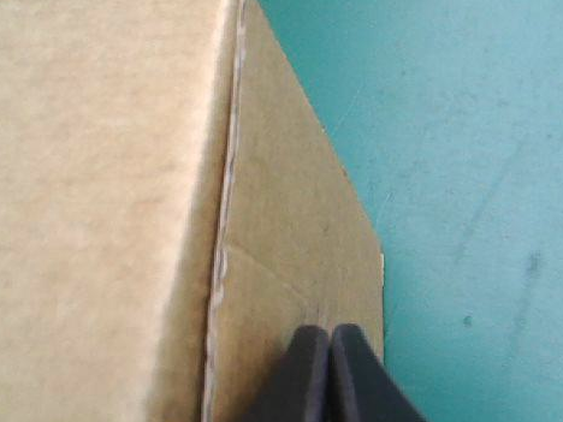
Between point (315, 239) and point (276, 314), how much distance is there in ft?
0.123

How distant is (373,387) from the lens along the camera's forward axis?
9.1 centimetres

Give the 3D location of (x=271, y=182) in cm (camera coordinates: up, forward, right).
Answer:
(0.6, 12.1, -0.2)

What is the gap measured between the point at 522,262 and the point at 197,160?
8.06 inches

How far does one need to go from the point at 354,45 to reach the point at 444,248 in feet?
0.378

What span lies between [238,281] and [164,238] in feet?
0.060

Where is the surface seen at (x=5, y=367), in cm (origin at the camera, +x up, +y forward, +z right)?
(-2.2, 8.6, -3.8)

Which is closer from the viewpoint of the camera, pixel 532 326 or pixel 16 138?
pixel 16 138

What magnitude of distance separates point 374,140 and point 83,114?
0.203 metres

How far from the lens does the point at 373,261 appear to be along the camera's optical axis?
0.807ft

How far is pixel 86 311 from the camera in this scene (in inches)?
3.41

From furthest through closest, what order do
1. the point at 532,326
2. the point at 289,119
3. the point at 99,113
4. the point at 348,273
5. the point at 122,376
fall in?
the point at 532,326
the point at 348,273
the point at 289,119
the point at 99,113
the point at 122,376

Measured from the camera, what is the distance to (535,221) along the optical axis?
0.260 m

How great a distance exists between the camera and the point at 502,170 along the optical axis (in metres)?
0.270

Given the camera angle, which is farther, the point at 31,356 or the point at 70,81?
the point at 70,81

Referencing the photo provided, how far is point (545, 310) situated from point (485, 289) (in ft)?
0.085

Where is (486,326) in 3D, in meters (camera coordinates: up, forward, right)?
(-0.051, 0.256, 0.090)

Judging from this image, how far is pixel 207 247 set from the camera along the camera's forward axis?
9.3 centimetres

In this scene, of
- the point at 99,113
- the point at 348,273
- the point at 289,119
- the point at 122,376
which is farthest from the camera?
the point at 348,273

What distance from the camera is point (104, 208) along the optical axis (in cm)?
9.5

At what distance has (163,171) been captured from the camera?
95mm

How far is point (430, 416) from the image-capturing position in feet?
0.832

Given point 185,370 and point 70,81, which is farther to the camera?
point 70,81
